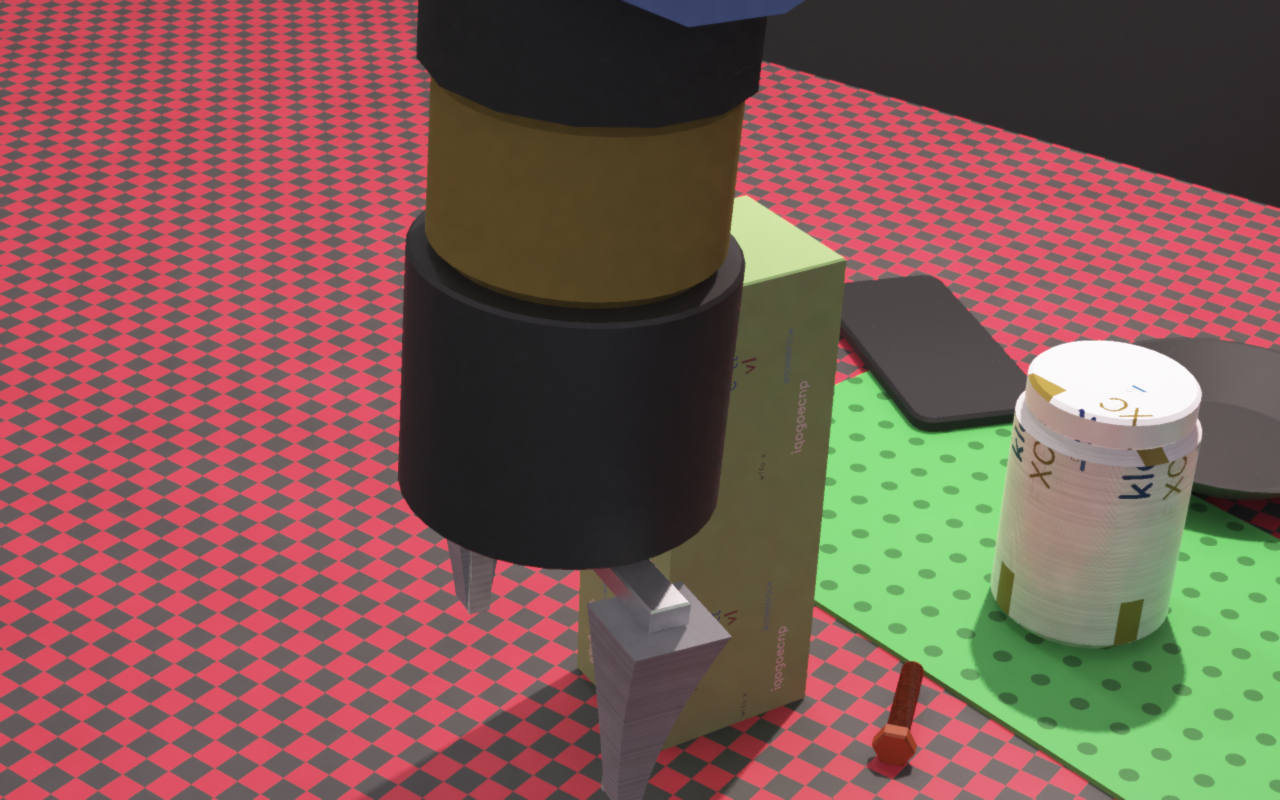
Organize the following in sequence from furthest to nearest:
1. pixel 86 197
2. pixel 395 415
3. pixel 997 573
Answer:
pixel 86 197 > pixel 395 415 > pixel 997 573

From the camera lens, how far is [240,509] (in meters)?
1.027

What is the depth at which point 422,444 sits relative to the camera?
459 millimetres

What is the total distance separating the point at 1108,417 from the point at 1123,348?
2.53 inches

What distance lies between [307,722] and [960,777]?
0.268 m

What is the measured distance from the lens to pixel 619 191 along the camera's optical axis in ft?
1.374

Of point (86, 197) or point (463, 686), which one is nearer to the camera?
point (463, 686)

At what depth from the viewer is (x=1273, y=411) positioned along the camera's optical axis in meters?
1.133

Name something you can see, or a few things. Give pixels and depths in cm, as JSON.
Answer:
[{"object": "phone", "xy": [930, 353], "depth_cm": 116.9}, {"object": "bolt", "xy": [900, 720], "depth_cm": 88.5}]

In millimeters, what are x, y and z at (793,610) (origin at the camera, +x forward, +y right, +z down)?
(887, 63, 86)

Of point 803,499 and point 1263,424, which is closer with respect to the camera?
point 803,499

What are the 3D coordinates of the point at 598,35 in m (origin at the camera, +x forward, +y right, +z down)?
(0.399, -0.008, -0.067)

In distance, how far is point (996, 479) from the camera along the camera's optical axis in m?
1.073

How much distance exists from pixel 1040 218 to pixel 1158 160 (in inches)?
85.16

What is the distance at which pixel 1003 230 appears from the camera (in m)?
1.338

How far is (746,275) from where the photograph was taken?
79.8 cm

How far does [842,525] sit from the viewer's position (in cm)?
103.1

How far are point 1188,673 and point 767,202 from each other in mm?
513
